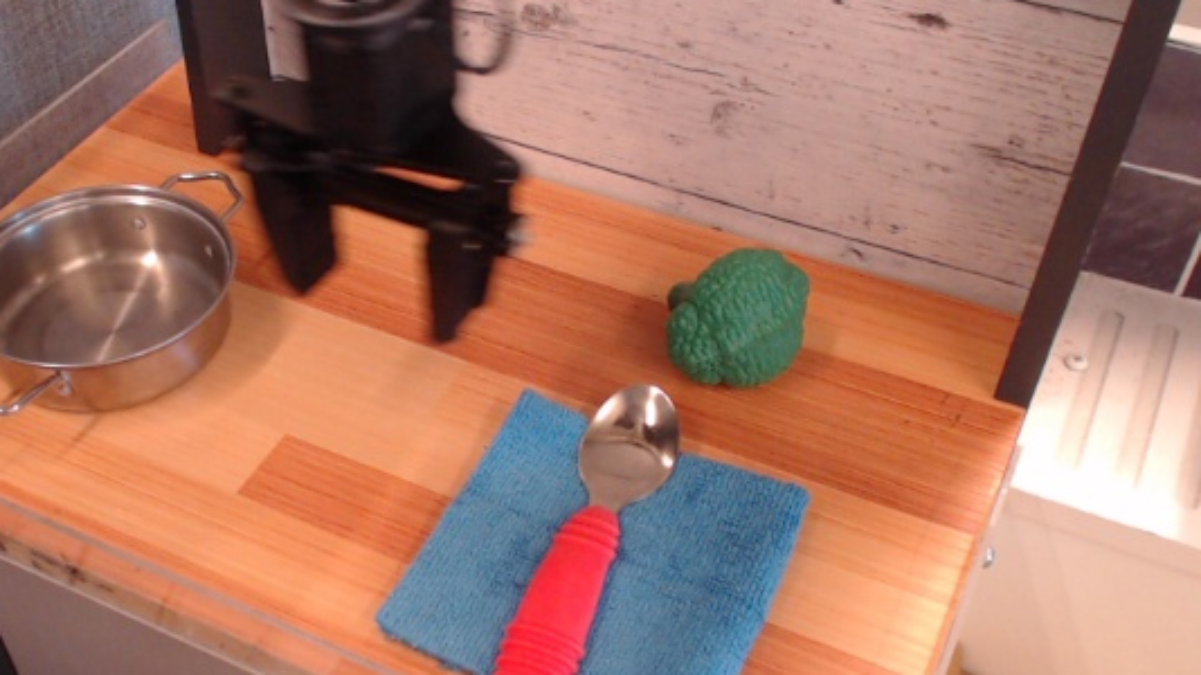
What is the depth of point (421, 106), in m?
0.403
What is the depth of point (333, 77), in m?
0.387
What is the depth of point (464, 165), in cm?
39.0
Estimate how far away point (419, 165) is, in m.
0.394
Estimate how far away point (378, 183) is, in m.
0.416
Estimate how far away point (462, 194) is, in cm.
39.8
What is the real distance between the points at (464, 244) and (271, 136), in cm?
7.4
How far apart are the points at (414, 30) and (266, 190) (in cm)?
7.5
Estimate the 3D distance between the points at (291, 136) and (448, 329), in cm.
7.8
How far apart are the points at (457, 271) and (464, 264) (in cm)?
0.3
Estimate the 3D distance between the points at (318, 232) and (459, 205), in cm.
7.2
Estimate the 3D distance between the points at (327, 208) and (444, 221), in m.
0.070
